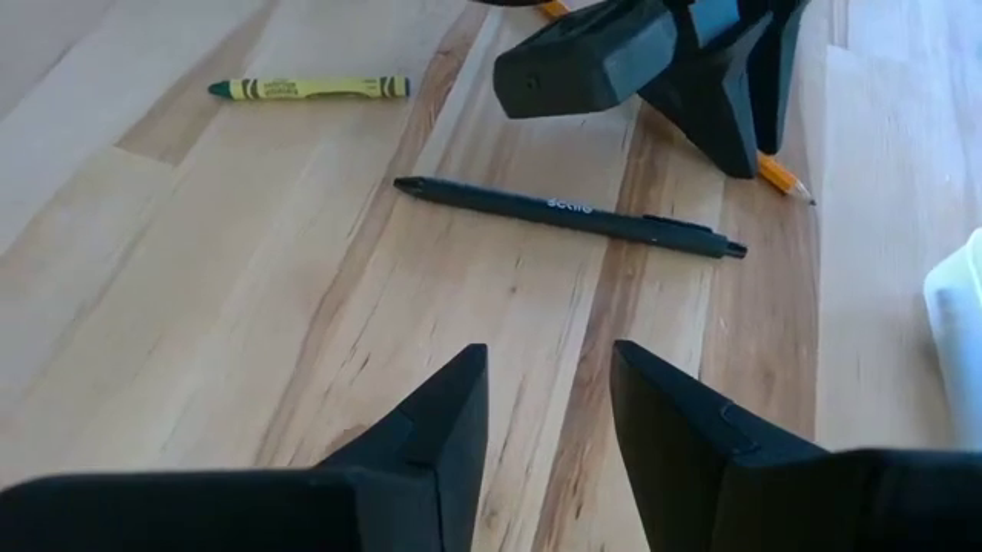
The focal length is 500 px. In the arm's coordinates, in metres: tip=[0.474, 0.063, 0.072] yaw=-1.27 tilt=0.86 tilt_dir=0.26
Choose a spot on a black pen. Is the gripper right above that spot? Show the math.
Black pen: pixel (568, 212)
Going straight down, the gripper lands at: (521, 432)
Offset right in the picture ≈ 0.020 m
Offset up in the picture ≈ 0.085 m
Picture right, in the arm's axes = (cos(yaw), sin(yaw)) = (cos(-1.27), sin(-1.27)) = (0.296, -0.955)
Picture up, in the arm's axes = (-sin(yaw), cos(yaw)) = (0.955, 0.296)
Move = offset right × picture right + offset up × picture up = 0.020 × (0.296, -0.955) + 0.085 × (0.955, 0.296) = (0.087, 0.006) m
Goal = tip + move = (0.474, 0.063) + (0.087, 0.006) = (0.561, 0.069) m
Length of the move = √(0.087² + 0.006²) = 0.087 m
Lined up (within 0.02 m)? 0.087 ≥ 0.02, so no
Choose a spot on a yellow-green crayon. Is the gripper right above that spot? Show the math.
Yellow-green crayon: pixel (310, 89)
Going straight down, the gripper lands at: (521, 432)
Offset right in the picture ≈ -0.094 m
Offset up in the picture ≈ 0.146 m
Picture right, in the arm's axes = (cos(yaw), sin(yaw)) = (cos(-1.27), sin(-1.27)) = (0.296, -0.955)
Picture up, in the arm's axes = (-sin(yaw), cos(yaw)) = (0.955, 0.296)
Move = offset right × picture right + offset up × picture up = -0.094 × (0.296, -0.955) + 0.146 × (0.955, 0.296) = (0.112, 0.133) m
Goal = tip + move = (0.474, 0.063) + (0.112, 0.133) = (0.586, 0.196) m
Length of the move = √(0.112² + 0.133²) = 0.174 m
Lined up (within 0.02 m)? 0.174 ≥ 0.02, so no
